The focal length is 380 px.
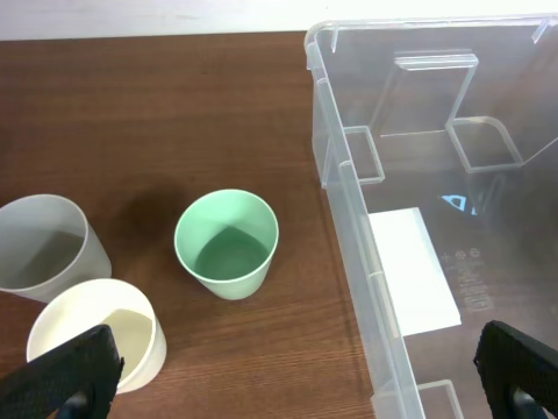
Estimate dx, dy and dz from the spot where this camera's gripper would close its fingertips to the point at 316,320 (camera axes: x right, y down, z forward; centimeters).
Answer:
(3.0, 6.7, 24.6)

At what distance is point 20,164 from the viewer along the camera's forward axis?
1.369ft

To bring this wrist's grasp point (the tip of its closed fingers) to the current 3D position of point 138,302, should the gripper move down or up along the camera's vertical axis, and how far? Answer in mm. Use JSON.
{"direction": "down", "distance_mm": 34}

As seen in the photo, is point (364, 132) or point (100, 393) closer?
point (100, 393)

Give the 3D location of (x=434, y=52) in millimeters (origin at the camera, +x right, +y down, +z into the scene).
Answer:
(151, -152, 358)

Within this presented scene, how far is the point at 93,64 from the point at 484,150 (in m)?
0.500

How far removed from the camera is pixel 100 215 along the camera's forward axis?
1.274 ft

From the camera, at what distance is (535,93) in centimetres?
40.0

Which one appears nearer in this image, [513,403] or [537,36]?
[513,403]

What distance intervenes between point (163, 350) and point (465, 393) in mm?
254

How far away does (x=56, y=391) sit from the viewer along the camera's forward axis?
0.074 meters

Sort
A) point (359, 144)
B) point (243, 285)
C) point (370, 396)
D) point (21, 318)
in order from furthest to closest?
point (359, 144) > point (21, 318) > point (370, 396) > point (243, 285)

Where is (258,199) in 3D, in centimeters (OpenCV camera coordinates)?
(-1.6, -0.8, 30.0)

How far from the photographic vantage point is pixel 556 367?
0.066 metres

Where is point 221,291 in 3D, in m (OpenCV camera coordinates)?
(-0.046, 0.066, 0.306)

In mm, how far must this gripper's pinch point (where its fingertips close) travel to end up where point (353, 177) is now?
175

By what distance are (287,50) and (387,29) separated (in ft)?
0.707

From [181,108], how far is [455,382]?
0.408 m

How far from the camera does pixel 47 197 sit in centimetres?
29.9

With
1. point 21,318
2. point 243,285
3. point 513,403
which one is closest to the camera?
point 513,403

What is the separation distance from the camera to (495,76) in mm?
394

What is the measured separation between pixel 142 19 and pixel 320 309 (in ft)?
1.438

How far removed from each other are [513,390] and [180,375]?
0.952 feet

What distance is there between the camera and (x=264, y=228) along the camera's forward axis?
1.059ft

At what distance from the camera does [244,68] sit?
1.640 ft

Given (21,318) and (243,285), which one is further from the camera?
(21,318)

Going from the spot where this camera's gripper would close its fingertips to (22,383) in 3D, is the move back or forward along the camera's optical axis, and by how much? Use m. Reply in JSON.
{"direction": "back", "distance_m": 0.027}
